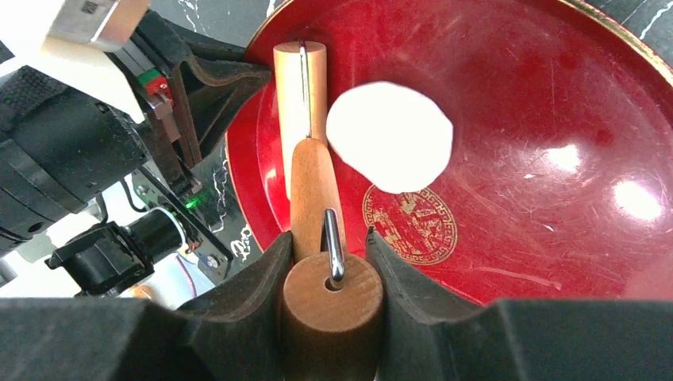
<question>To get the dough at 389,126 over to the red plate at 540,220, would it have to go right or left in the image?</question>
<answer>right</answer>
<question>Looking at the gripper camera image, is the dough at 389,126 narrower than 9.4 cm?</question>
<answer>Yep.</answer>
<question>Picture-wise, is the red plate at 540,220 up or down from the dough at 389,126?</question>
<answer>down</answer>
